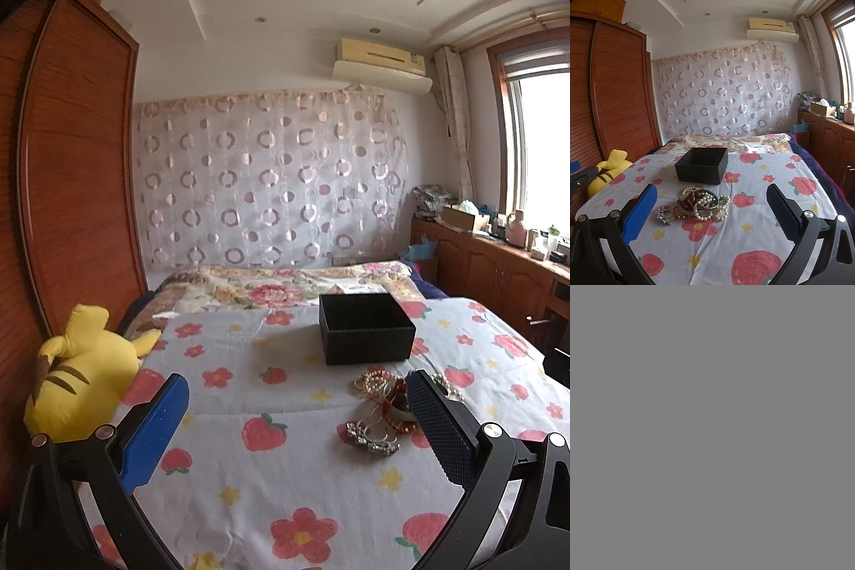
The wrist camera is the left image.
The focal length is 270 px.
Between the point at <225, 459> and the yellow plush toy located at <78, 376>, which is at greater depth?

the yellow plush toy located at <78, 376>

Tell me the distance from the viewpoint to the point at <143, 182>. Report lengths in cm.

194.8 cm

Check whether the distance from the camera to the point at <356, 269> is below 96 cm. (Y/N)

N

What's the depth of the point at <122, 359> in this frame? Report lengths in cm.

58.8 cm

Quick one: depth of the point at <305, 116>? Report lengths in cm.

188.3 cm

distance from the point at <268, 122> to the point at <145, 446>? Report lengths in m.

2.275 m

